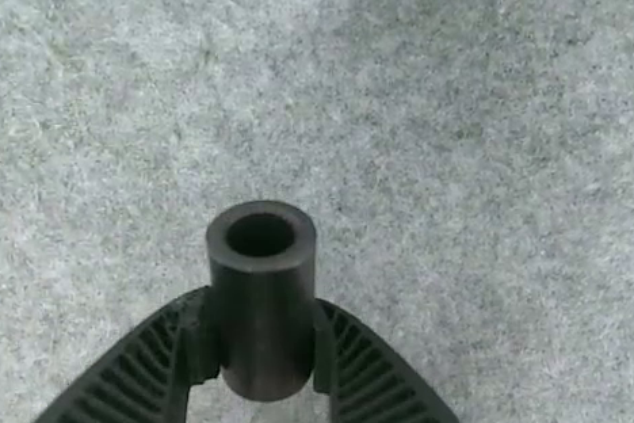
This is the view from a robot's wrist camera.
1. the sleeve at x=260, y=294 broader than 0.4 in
yes
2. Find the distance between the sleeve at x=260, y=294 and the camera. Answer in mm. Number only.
112
